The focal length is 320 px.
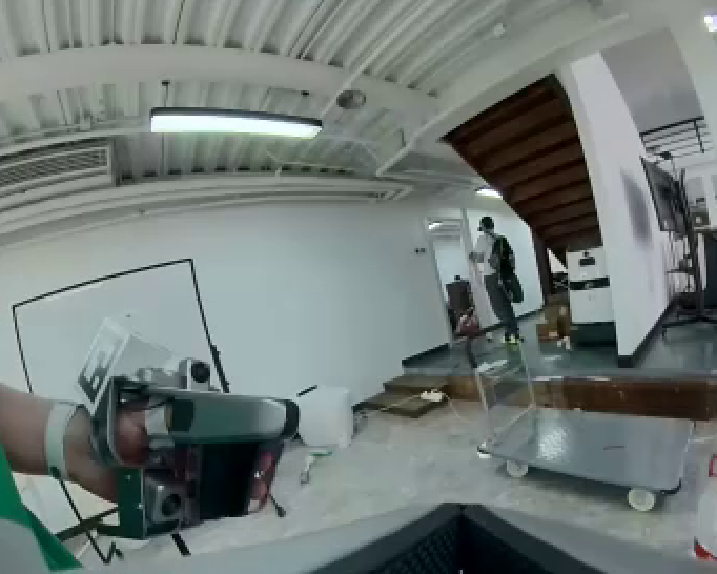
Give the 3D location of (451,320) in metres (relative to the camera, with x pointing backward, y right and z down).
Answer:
(-4.599, 1.355, 0.484)

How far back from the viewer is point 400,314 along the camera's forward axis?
414.1cm

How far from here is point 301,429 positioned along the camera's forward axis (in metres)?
2.912

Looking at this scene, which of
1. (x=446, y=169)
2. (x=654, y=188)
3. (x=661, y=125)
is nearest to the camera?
(x=654, y=188)

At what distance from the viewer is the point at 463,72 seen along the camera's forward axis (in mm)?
2376

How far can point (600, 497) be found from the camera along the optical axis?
0.965m

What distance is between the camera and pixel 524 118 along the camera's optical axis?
2.633 metres

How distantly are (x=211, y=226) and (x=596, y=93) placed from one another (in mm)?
3749

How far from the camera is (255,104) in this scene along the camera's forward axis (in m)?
2.503

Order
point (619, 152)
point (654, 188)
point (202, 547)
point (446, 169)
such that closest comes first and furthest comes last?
point (202, 547) < point (654, 188) < point (619, 152) < point (446, 169)

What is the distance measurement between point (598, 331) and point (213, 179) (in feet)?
12.823

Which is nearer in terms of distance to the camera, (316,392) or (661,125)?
(316,392)

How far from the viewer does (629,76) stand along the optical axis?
14.671 ft

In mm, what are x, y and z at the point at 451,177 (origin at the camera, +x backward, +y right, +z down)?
(-4064, 1140, -1472)

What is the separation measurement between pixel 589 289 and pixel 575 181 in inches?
50.63

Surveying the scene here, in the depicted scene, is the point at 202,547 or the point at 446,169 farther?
the point at 446,169

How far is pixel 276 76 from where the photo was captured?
2.076m

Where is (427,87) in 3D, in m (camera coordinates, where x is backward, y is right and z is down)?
(-2.575, 0.489, -1.734)

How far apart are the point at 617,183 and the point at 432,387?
2549 millimetres

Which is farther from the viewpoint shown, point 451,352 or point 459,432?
point 451,352

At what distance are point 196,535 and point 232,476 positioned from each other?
242.2 cm

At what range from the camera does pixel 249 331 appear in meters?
3.281

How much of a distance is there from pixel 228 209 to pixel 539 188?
131.73 inches
